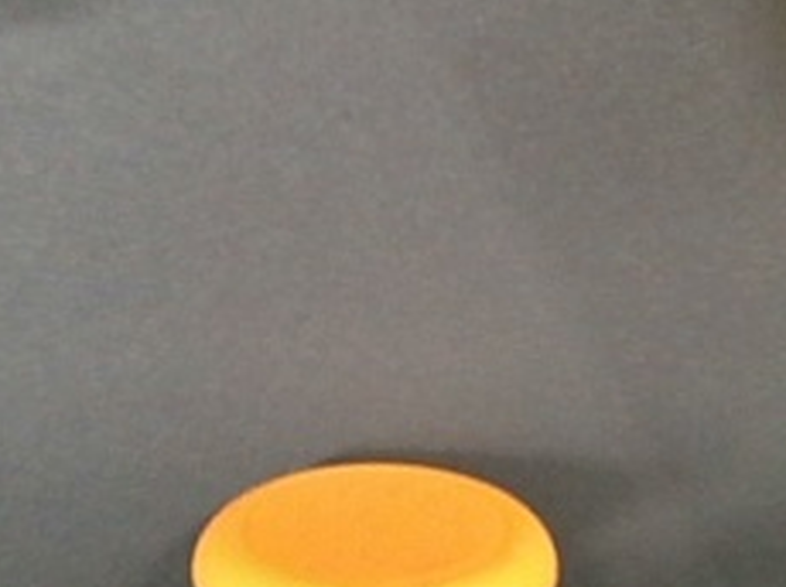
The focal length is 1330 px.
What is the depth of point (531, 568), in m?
0.142
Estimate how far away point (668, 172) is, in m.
0.156
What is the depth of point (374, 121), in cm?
15.3
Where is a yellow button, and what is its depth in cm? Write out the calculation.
Pixel: (370, 568)
Opposite edges: (193, 573), (555, 573)
Apparent size = 555 − 193 = 362 px
Real size ≈ 3.9 cm
Depth = focal length × real size ÷ apparent size = 1330 × 3.9 ÷ 362 = 14.3 cm
